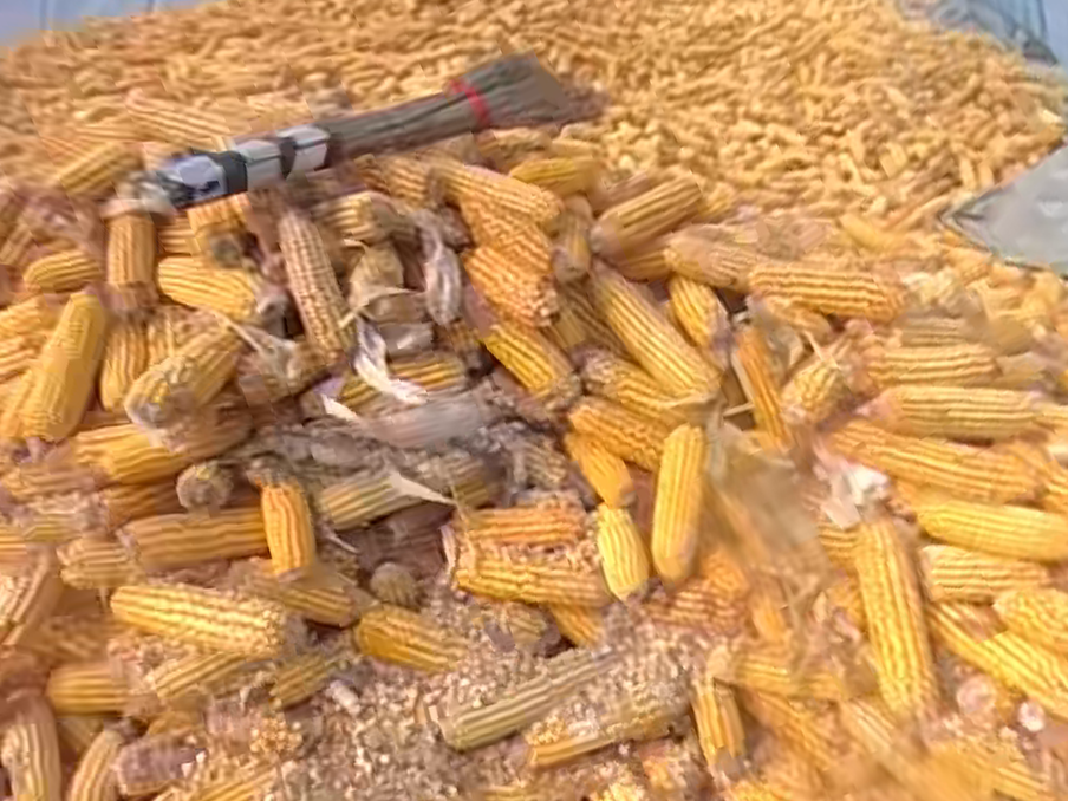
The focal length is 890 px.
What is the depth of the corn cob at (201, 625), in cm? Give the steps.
Endpoints: (109, 603), (292, 636)
True size ≈ 16.8 cm
Size in pixels = sqrt((292 - 109)^2 + (636 - 603)^2) = 186 px
Depth = focal length * true size / size in pixels = 890 * 16.8 / 186 = 80.4 cm
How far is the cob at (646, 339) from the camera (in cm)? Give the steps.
Endpoints: (592, 268), (708, 399)
True size ≈ 18.3 cm
Size in pixels = sqrt((708 - 592)^2 + (399 - 268)^2) = 175 px
Depth = focal length * true size / size in pixels = 890 * 18.3 / 175 = 93.1 cm
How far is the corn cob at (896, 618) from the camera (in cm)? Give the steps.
Endpoints: (875, 518), (915, 720)
True size ≈ 18.9 cm
Size in pixels = sqrt((915 - 875)^2 + (720 - 518)^2) = 206 px
Depth = focal length * true size / size in pixels = 890 * 18.9 / 206 = 81.7 cm
